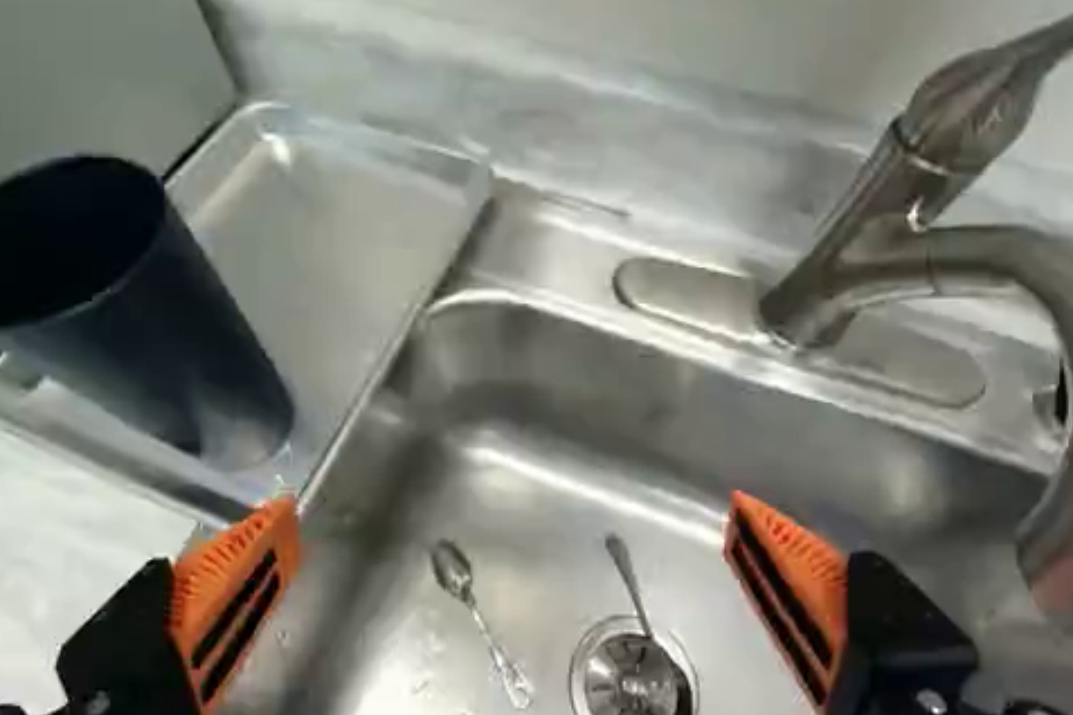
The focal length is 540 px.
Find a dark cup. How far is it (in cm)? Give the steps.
Location: (70, 264)
Opposite edges: (80, 392), (181, 219)
Span in the image = sqrt((181 - 80)**2 + (392 - 219)**2) = 200 px
Physical span ~ 8.4 cm
Depth = focal length * physical span / span in the image = 540 * 8.4 / 200 = 22.7 cm
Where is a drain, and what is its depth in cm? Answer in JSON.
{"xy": [630, 680], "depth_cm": 47.4}
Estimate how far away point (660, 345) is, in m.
0.39
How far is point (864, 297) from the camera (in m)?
0.29
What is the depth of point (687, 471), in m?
0.50
